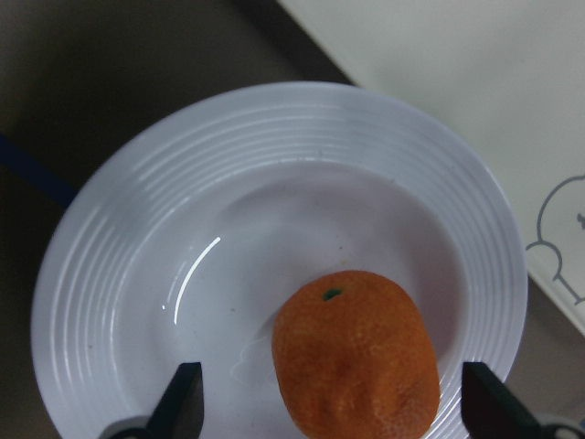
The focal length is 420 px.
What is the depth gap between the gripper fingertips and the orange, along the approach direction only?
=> 4.1 cm.
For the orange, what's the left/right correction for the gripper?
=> Right 1.6 cm.
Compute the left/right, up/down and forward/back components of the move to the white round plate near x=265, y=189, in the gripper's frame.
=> Left 2.7 cm / up 6.8 cm / forward 5.3 cm.
